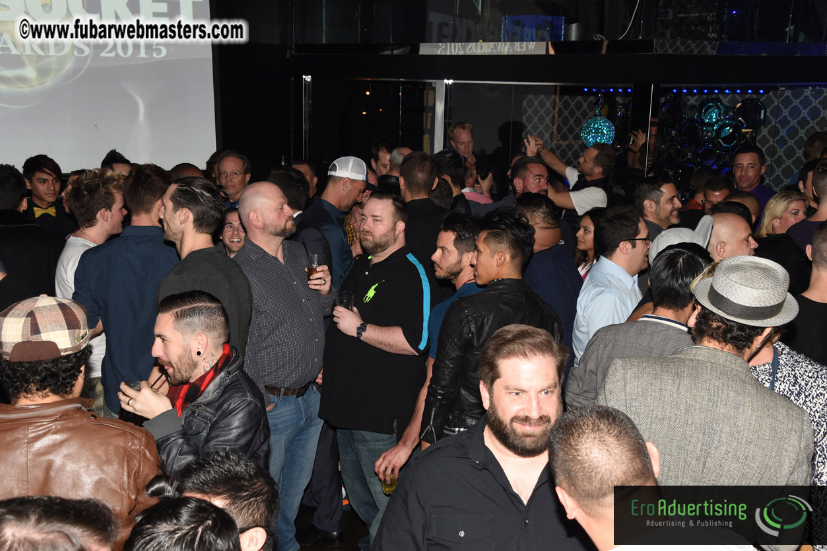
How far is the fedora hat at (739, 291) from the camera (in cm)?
243.0
